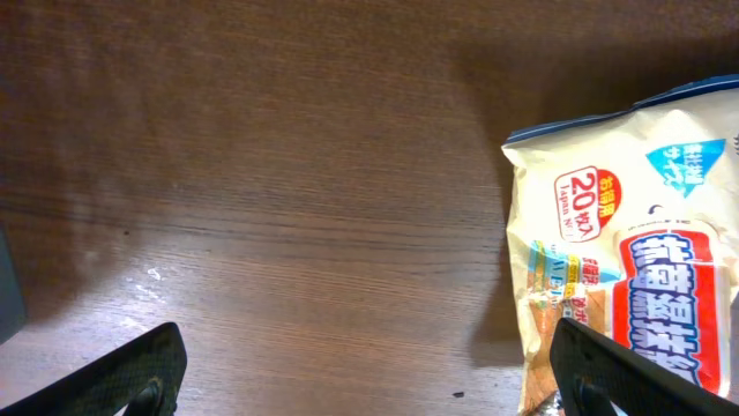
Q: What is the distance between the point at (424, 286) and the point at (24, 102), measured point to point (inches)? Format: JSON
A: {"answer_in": 10.1}
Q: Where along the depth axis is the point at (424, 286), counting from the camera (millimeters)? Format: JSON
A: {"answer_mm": 243}
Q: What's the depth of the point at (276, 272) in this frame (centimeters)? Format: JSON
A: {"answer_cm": 24.3}
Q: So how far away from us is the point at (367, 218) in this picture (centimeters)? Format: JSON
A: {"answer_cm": 22.7}
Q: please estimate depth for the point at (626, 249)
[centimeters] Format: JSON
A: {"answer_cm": 19.4}
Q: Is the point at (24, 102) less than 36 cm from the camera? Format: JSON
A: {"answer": true}
